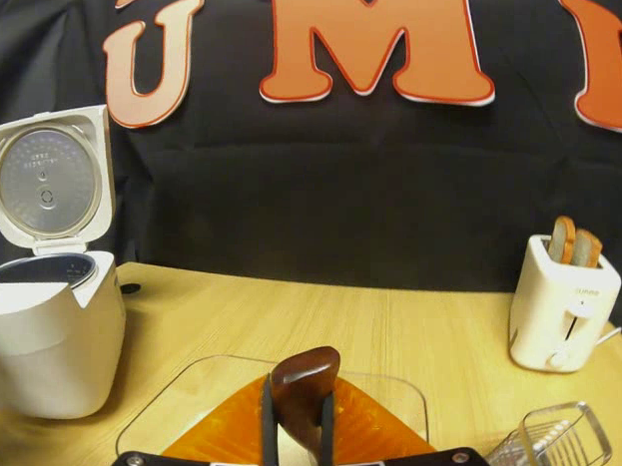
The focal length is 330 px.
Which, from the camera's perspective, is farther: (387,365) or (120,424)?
(387,365)

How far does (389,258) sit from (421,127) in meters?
0.258

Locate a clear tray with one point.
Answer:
[171, 415]

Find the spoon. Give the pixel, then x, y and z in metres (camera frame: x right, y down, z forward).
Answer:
(304, 390), at (-0.002, 0.067, 0.107)

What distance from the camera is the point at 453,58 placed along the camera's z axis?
362 millimetres

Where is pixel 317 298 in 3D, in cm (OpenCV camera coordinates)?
(1.3, 13.4, 56.1)

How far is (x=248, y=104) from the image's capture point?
0.475 metres

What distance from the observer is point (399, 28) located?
360 millimetres

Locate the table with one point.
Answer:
(410, 339)

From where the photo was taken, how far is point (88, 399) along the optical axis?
0.772 ft

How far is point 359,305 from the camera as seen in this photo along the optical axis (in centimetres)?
53.2

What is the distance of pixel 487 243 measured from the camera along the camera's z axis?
0.486m

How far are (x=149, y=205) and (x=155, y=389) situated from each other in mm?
452

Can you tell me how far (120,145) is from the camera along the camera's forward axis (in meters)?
0.579

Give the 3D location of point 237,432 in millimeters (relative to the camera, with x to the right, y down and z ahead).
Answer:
(-24, 77, 86)

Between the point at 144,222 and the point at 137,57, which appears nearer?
the point at 137,57

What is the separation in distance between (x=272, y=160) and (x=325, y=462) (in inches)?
19.44

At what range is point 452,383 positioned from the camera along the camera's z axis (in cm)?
32.4

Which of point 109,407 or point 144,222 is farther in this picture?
point 144,222

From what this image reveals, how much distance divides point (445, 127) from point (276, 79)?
269 mm

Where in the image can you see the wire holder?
(550, 450)
